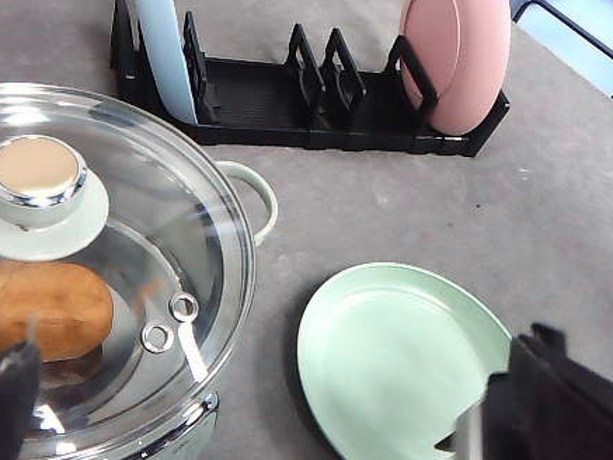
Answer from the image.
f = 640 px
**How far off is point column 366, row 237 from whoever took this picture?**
Its depth is about 615 millimeters.

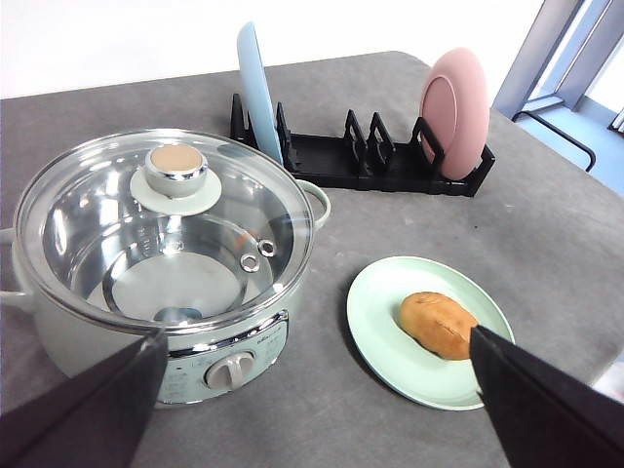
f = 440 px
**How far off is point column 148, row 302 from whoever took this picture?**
Its depth is about 435 millimeters.

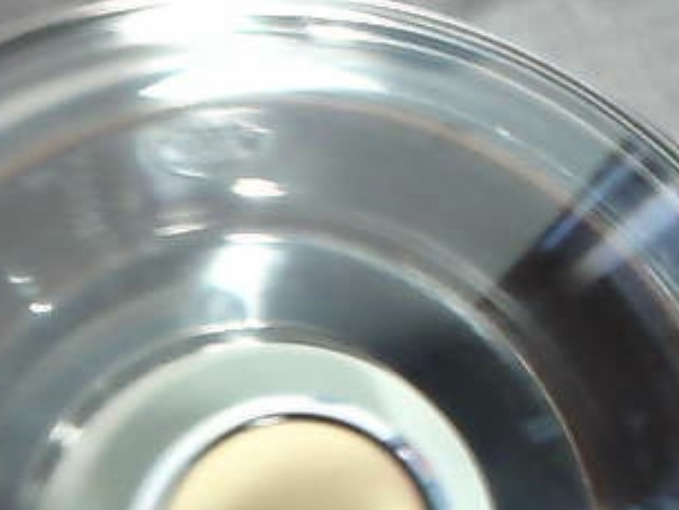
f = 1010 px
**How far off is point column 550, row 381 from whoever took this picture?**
Its depth is about 282 millimeters.

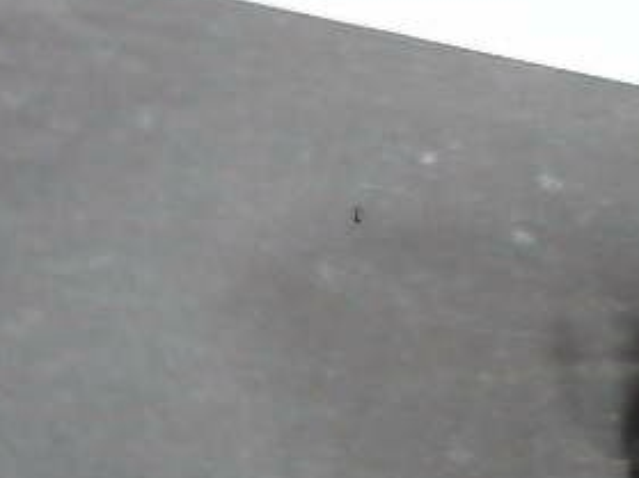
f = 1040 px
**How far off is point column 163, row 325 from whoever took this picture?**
Its depth is about 373 millimeters.

